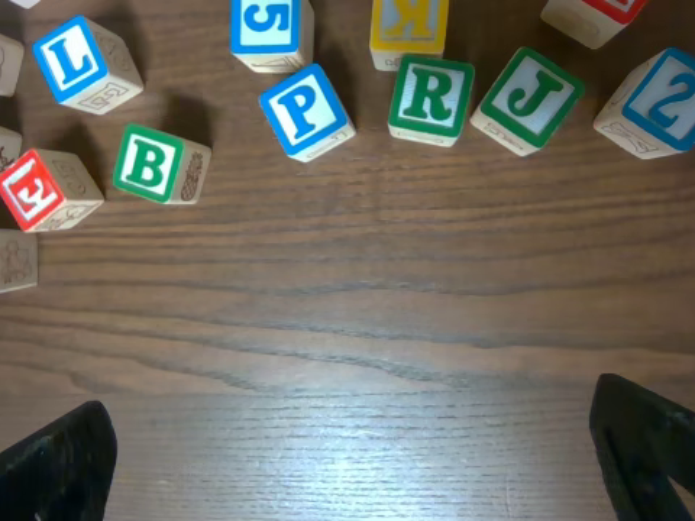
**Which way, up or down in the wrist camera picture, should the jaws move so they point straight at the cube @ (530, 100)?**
up

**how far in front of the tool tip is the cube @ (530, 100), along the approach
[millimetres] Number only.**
121

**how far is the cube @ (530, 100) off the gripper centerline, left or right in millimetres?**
right: 75

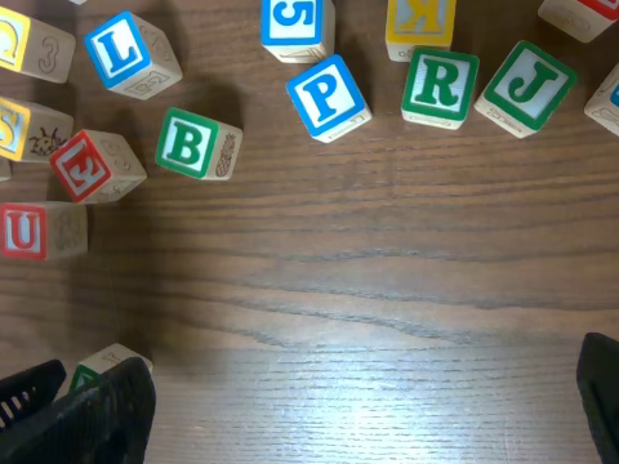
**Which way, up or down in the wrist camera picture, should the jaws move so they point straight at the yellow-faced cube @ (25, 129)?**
up

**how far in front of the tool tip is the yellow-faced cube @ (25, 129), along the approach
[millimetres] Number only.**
154

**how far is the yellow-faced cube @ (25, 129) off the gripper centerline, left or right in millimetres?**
left: 179

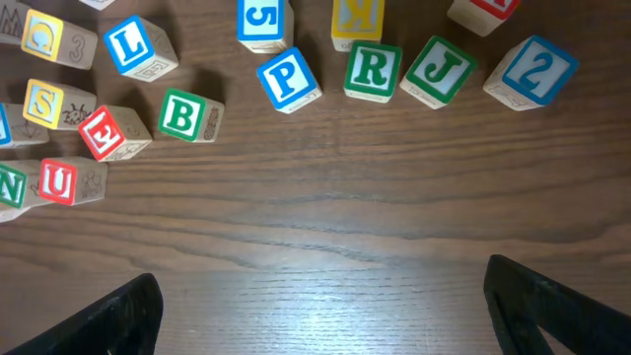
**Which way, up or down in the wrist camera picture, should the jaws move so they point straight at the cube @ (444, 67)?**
up

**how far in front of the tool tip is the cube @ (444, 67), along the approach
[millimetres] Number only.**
122

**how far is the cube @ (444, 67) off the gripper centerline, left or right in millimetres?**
right: 75

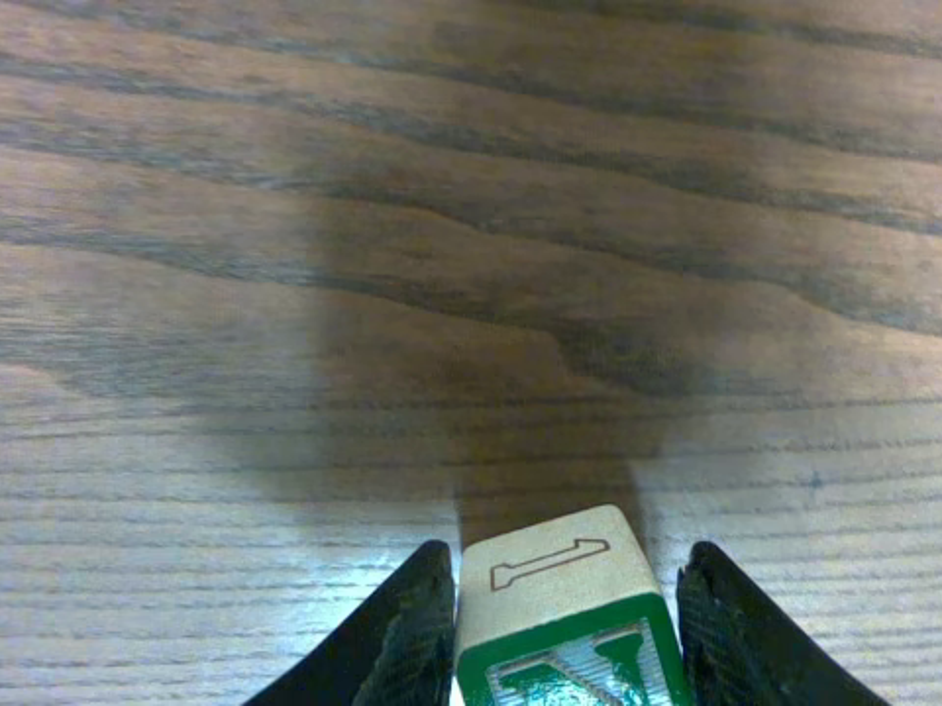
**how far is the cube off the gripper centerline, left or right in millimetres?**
right: 2

